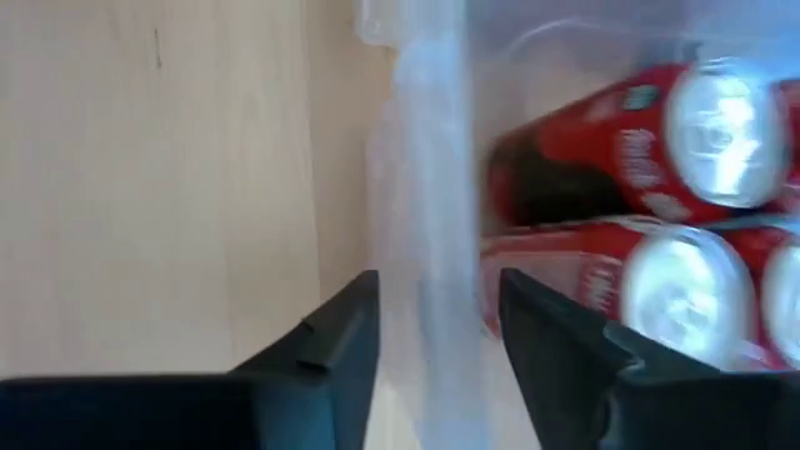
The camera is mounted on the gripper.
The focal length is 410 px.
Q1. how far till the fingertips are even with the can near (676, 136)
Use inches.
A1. Around 1.9 inches.

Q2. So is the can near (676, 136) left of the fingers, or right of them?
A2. Right.

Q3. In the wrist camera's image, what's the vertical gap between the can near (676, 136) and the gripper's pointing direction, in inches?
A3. 1.4 inches up.

